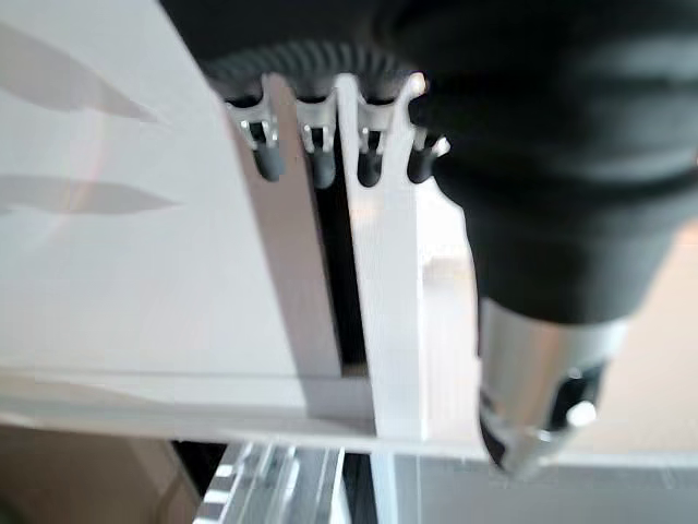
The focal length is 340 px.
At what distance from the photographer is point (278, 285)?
30.2 cm

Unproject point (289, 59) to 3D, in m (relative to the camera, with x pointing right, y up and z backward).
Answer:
(-0.013, 0.044, -0.068)

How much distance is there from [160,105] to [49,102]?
98mm

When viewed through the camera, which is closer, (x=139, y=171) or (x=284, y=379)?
(x=139, y=171)

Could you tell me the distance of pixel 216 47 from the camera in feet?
0.223

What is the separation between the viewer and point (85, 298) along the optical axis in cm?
36.2

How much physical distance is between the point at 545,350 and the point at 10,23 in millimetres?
381

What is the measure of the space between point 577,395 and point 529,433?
0.014m

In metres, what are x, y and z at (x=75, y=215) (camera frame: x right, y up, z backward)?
(-0.254, 0.059, -0.310)

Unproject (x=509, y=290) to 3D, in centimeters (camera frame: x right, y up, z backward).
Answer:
(2.9, -0.2, -6.5)

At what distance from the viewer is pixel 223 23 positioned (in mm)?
63

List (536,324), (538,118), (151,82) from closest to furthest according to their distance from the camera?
(538,118) → (536,324) → (151,82)

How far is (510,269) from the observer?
0.203ft

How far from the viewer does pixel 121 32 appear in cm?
22.5

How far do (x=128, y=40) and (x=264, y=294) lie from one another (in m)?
0.203

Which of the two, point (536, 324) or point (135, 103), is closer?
point (536, 324)

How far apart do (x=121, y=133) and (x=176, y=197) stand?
5.8cm

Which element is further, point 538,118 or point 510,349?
point 510,349

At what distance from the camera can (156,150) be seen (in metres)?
0.263

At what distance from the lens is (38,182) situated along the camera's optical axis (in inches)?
11.86

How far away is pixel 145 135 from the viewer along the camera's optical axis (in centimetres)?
25.9

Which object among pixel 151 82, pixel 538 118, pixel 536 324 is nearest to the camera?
pixel 538 118

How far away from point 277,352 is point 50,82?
0.924 ft
